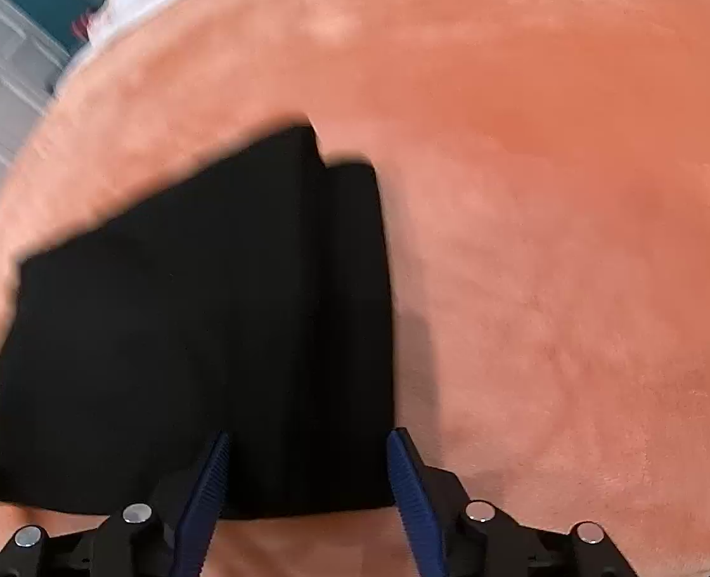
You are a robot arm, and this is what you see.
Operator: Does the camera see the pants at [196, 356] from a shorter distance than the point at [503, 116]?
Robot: yep
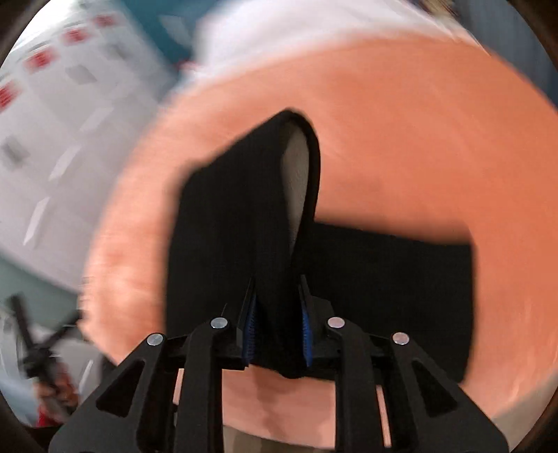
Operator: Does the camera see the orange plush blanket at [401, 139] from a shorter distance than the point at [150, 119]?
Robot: yep
